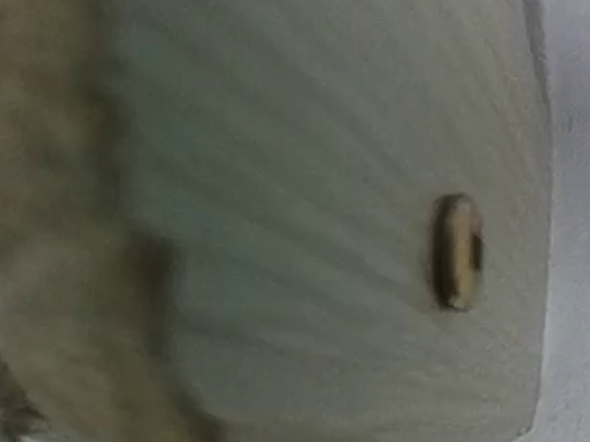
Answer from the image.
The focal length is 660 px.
Estimate the distance from the camera to point [544, 79]. Report lengths in centimeters. Just the number.
16.6
Depth to point [569, 33], please. Report lengths in centimeters. Just the number.
16.5
Can you measure point [556, 368] to point [546, 400]? Report lengths in centimeters. Just the number.
0.8
How far does point [556, 243] sit from point [560, 166]? Report lengths in centimeters. Just the number.
2.0
Q: distance between point [539, 52] and point [569, 33]? Report lengths in centimeters. Just the number.
1.0
Let me know the depth of point [539, 52]. Report lengths in centimeters. Just the number.
16.8
